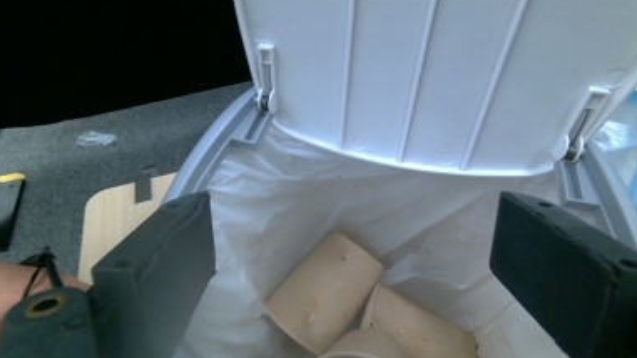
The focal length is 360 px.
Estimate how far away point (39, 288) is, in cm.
27.2
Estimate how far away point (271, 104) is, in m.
0.185
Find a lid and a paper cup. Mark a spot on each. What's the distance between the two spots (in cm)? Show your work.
Lid: pixel (452, 81), depth ≈ 16.2 cm
Paper cup: pixel (316, 301), depth ≈ 27.2 cm
Difference across the image ≈ 14.6 cm
Depth difference = 27.2 - 16.2 = 11.0 cm
Total distance = √(difference across the image² + depth difference²) = √(14.6² + 11.0²) = 18.3 cm
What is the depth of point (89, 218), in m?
0.445
